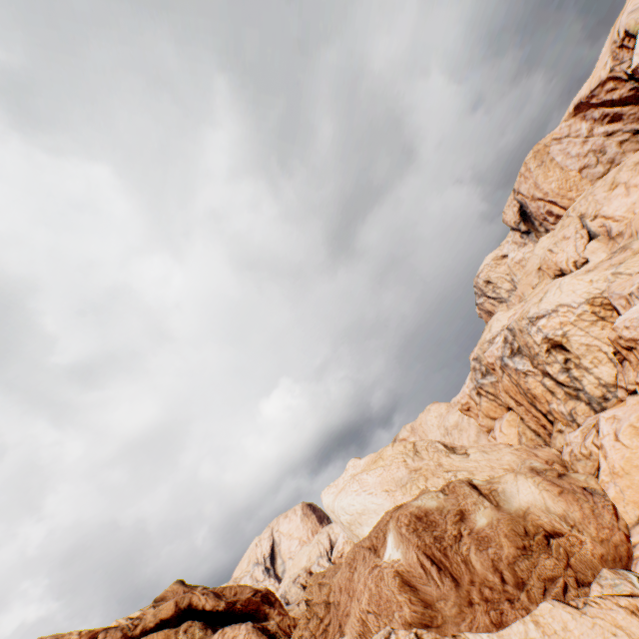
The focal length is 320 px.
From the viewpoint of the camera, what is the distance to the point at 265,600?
115 feet

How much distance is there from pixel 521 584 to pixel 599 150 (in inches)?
3268

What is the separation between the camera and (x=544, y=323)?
36375 mm

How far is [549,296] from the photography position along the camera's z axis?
37.2 meters

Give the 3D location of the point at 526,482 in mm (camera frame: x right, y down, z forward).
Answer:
(14914, 11752, 23000)

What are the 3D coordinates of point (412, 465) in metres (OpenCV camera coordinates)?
(9.26, 14.51, 31.70)

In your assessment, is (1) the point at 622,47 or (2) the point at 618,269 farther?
(1) the point at 622,47

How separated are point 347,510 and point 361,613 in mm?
13996

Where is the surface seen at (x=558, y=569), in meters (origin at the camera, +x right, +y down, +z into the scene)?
(13.90, 14.54, 18.58)

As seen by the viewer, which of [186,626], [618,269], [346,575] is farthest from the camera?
[618,269]

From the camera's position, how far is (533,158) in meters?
78.1

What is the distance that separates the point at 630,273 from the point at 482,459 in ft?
76.1

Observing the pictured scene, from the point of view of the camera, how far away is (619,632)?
15.1m

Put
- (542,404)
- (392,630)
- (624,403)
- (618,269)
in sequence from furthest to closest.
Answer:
1. (542,404)
2. (618,269)
3. (624,403)
4. (392,630)

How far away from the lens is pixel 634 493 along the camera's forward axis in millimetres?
21500

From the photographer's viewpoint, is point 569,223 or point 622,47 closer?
point 569,223

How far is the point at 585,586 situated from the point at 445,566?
25.6ft

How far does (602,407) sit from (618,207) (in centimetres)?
2721

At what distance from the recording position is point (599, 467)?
24531 mm

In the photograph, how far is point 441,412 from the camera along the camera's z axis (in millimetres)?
73875

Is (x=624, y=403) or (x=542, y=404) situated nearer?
(x=624, y=403)

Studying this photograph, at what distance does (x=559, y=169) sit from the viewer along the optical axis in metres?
73.8

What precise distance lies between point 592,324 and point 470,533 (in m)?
25.5
